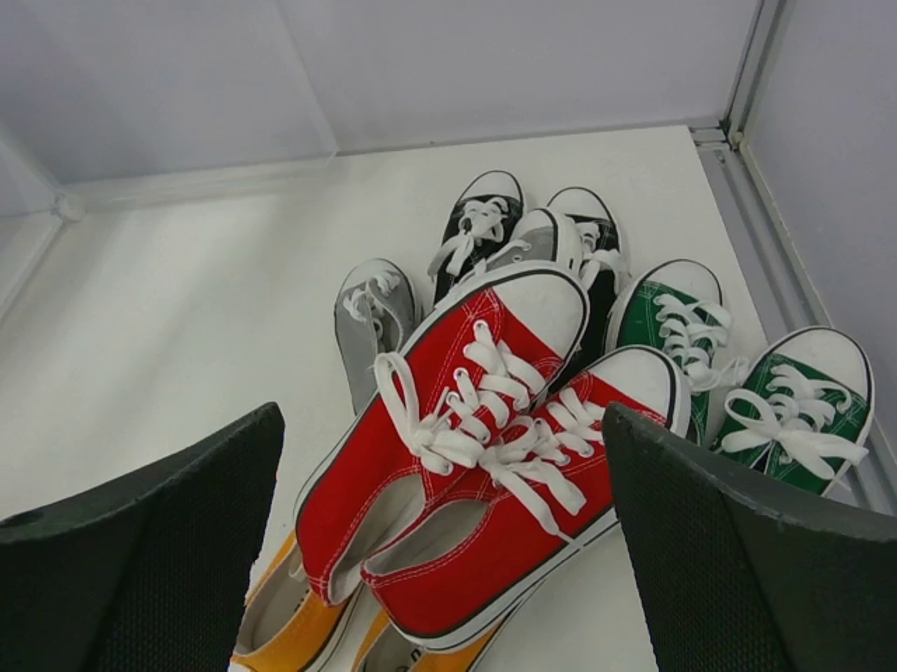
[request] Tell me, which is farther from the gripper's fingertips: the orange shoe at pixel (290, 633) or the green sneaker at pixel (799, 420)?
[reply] green sneaker
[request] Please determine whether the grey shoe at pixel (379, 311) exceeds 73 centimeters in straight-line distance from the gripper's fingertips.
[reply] No.
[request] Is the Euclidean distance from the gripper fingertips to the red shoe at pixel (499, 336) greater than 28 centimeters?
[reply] No.
